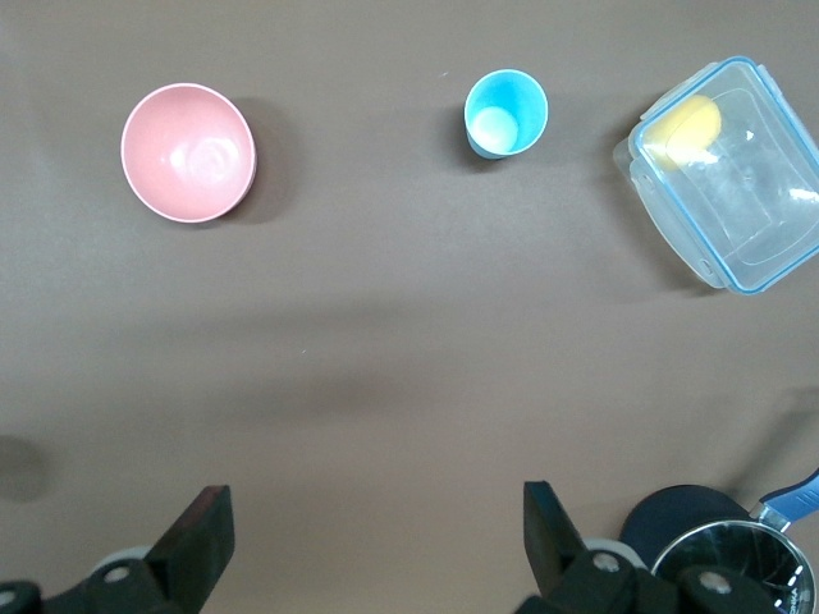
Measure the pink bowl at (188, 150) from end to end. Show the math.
Real size ≈ 13.3 cm
Edge pixels: (141, 200), (234, 107)
Apparent size = √((234 − 141)² + (200 − 107)²) = 132 px
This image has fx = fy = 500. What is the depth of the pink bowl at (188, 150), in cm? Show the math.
Depth = focal length × real size / apparent size = 500 × 13.3 / 132 = 50.4 cm
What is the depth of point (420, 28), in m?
0.519
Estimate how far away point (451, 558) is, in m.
0.591
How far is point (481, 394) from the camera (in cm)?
56.5
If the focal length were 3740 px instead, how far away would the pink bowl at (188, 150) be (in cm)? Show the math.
Depth = focal length × real size / apparent size = 3740 × 13.3 / 132 = 376.8 cm
